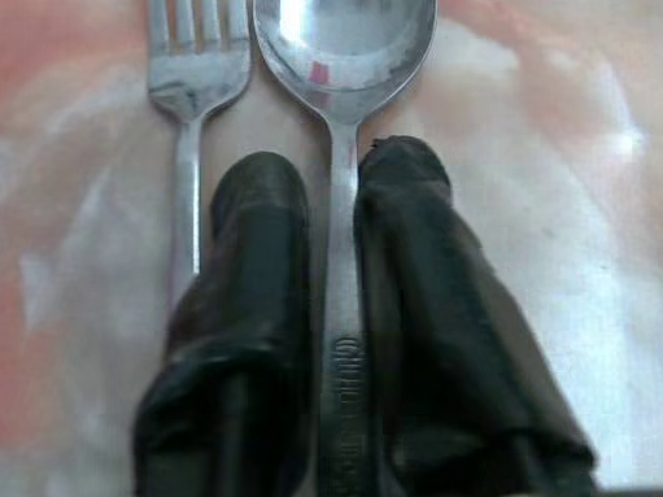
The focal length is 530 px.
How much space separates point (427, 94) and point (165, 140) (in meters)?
0.056

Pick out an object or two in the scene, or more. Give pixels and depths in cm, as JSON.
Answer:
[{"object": "spoon", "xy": [345, 7], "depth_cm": 11.7}, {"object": "fork", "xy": [200, 74], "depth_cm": 11.0}]

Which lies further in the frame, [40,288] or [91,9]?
[91,9]

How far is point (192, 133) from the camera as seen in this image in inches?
4.14

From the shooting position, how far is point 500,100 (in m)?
0.112

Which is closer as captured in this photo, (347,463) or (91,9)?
(347,463)

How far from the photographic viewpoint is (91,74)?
4.49 inches

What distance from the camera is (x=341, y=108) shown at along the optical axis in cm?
11.1

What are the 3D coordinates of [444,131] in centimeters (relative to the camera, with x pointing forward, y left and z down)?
(10.8, -2.3, -2.4)

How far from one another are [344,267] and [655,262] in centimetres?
5.8

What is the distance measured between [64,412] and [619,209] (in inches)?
4.27

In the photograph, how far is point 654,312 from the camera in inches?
3.78

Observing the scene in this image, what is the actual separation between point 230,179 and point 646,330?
3.14 inches

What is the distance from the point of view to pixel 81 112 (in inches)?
4.34

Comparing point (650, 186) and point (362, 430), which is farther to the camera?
point (650, 186)

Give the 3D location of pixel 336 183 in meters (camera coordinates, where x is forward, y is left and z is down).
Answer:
(0.103, -0.001, -0.013)

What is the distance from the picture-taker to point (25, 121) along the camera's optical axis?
11.0 cm

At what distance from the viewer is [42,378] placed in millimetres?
92
